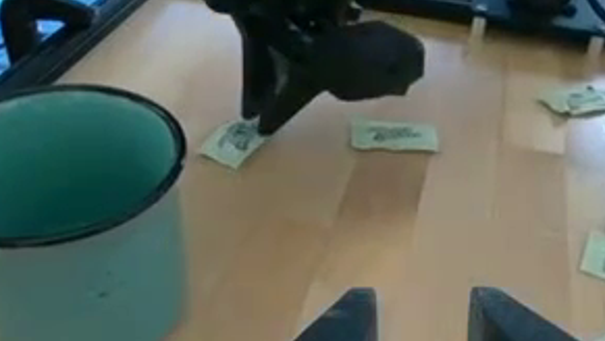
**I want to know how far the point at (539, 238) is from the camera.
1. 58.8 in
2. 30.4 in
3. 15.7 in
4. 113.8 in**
3

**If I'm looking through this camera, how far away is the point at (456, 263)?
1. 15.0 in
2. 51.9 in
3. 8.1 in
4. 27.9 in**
1

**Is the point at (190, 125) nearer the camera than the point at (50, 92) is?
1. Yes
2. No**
2

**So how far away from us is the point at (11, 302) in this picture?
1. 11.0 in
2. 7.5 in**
1

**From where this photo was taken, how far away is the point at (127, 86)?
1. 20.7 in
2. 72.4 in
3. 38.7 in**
1

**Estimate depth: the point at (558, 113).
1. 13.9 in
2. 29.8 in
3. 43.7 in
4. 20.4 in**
4

